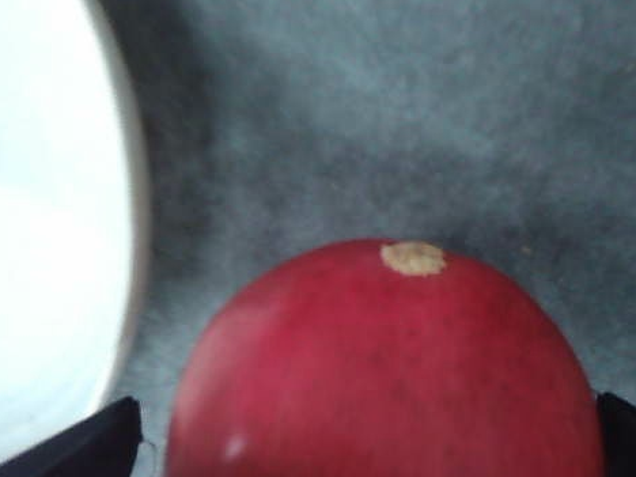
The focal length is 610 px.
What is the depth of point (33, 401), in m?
0.18
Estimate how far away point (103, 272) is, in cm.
15.9
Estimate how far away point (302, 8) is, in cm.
14.4
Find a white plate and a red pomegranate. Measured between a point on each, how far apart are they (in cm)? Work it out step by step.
White plate: pixel (37, 196), depth ≈ 16.7 cm
Red pomegranate: pixel (385, 434), depth ≈ 8.4 cm
Gap in the image plane ≈ 10.1 cm
Depth gap = 16.7 - 8.4 = 8.3 cm
Total distance = √(gap in the image plane² + depth gap²) = √(10.1² + 8.3²) = 13.1 cm
